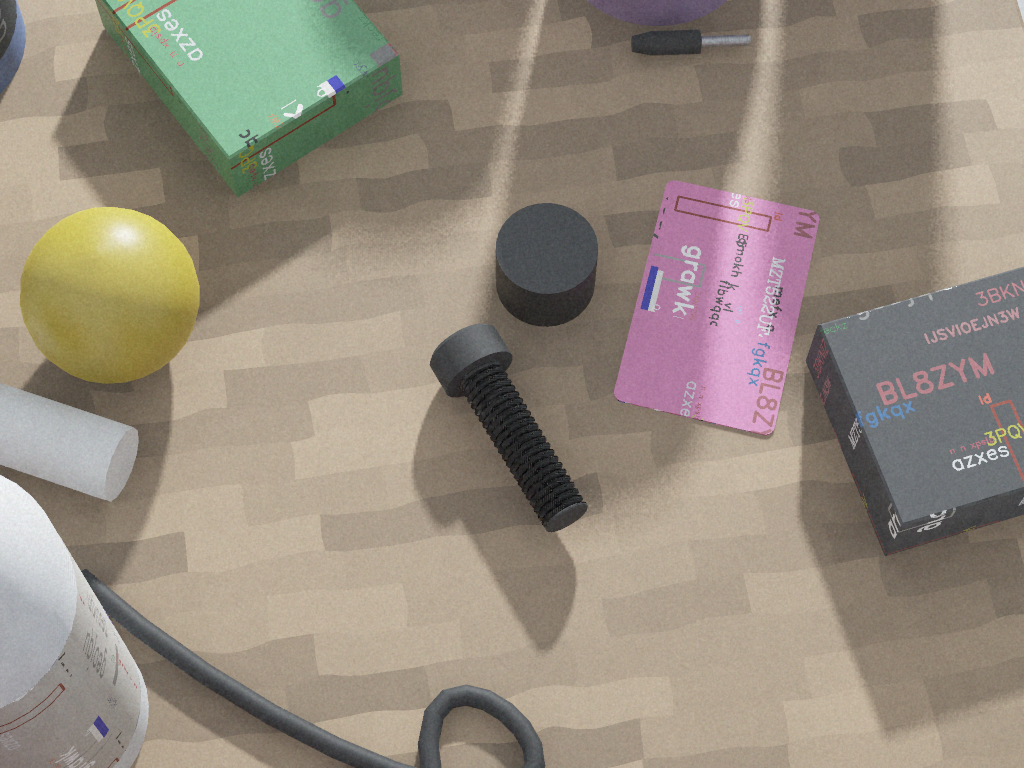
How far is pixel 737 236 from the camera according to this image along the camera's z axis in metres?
0.681

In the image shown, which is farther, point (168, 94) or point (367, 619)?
point (168, 94)

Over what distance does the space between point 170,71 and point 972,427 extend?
0.291 m

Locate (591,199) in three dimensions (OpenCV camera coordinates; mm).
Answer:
(27, -64, 687)

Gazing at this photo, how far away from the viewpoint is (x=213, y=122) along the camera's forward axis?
66.7 cm

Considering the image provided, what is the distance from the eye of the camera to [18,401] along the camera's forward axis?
2.063 ft

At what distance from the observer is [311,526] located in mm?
638

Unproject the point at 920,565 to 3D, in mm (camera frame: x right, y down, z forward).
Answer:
(130, 58, 634)

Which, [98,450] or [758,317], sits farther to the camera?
[758,317]

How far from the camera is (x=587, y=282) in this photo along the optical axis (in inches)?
25.64

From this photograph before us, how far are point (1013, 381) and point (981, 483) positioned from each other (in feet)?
0.121

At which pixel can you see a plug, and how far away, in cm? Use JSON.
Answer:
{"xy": [682, 42], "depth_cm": 70.4}

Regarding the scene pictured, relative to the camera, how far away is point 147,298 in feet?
2.021

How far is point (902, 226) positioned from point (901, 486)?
11.2cm

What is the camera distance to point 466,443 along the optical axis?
650 millimetres

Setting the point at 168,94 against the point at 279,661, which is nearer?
the point at 279,661

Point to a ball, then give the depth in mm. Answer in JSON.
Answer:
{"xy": [109, 295], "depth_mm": 611}

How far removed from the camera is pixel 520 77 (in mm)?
707

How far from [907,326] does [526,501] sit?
134 mm
